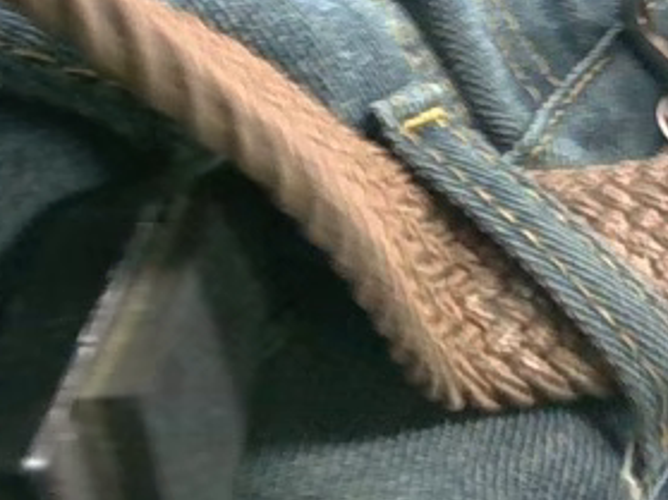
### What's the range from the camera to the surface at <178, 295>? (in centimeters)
7.0 cm

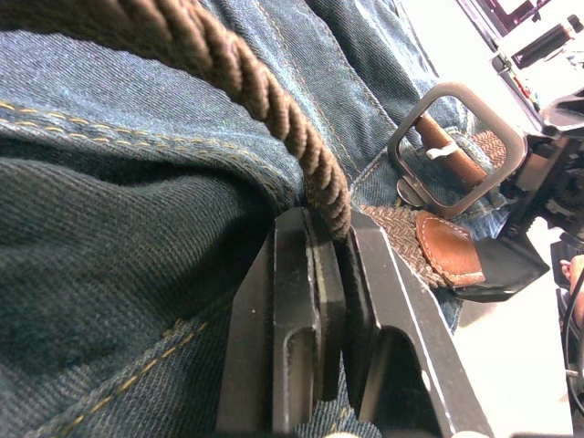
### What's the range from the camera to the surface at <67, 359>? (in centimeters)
6.2 cm

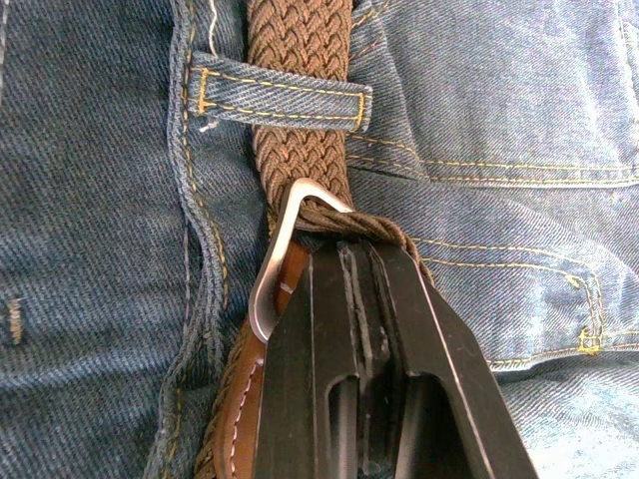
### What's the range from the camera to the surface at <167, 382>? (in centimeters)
8.2 cm

